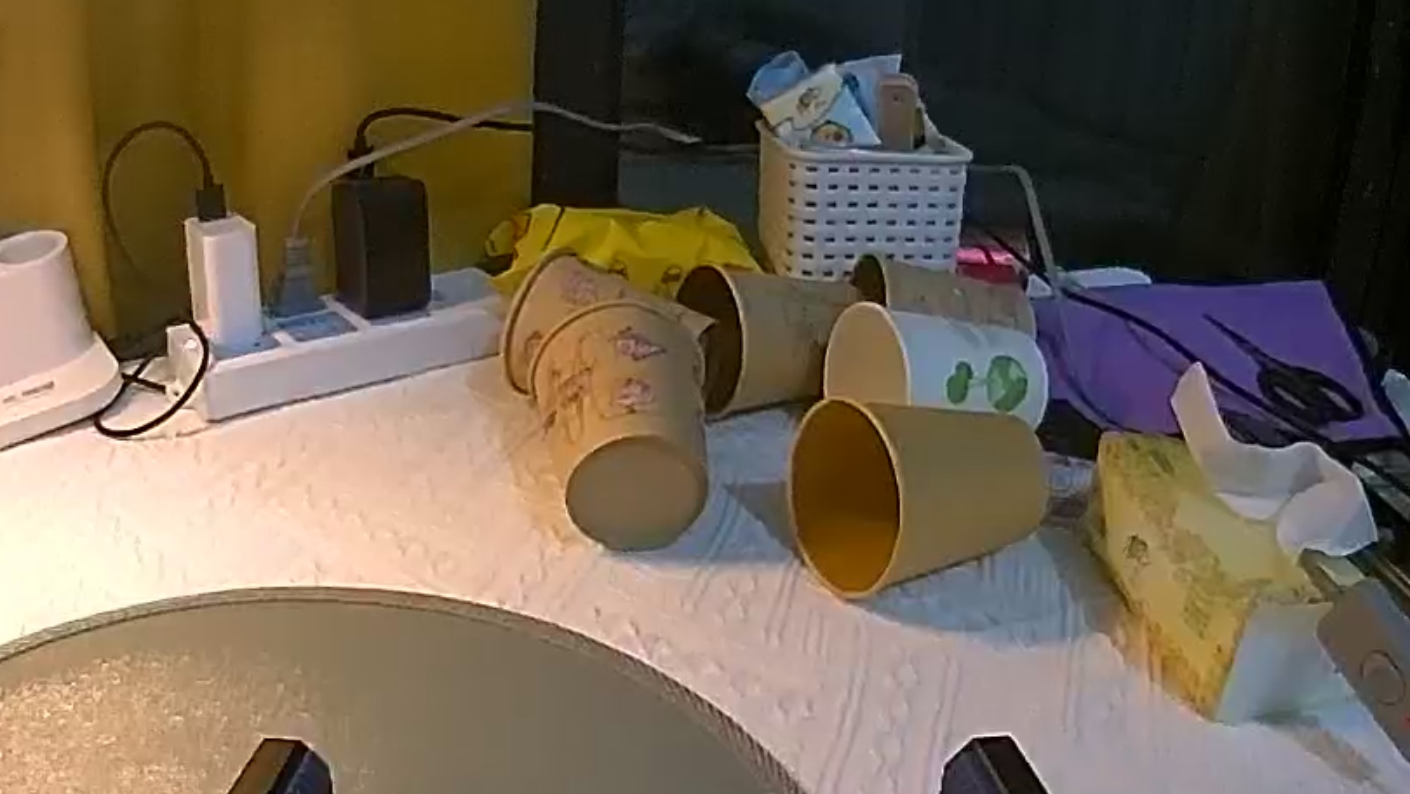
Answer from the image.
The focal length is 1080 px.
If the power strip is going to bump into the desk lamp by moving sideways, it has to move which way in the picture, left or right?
Left

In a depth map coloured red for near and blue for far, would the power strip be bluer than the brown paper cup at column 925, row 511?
Yes

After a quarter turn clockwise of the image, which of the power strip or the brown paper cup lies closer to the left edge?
The brown paper cup

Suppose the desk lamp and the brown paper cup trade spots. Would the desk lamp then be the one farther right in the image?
Yes

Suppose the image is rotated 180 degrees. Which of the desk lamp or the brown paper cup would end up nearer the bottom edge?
The desk lamp

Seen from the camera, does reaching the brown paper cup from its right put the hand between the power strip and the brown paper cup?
No

